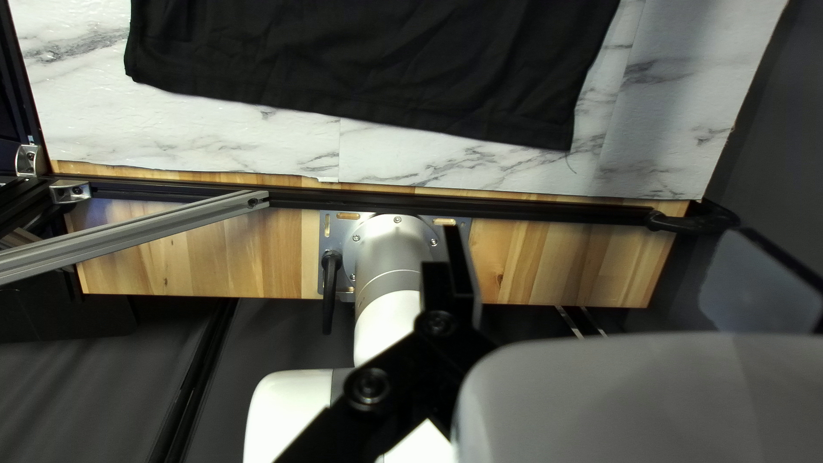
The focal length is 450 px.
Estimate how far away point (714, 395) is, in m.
0.07
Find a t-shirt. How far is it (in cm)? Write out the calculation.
Location: (464, 68)
Edge pixels: (128, 74), (585, 74)
Apparent size = 585 − 128 = 457 px
Actual size ≈ 47.0 cm
Distance = focal length × actual size ÷ apparent size = 450 × 47.0 ÷ 457 = 46.3 cm
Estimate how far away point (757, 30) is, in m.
0.49
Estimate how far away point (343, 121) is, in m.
0.49
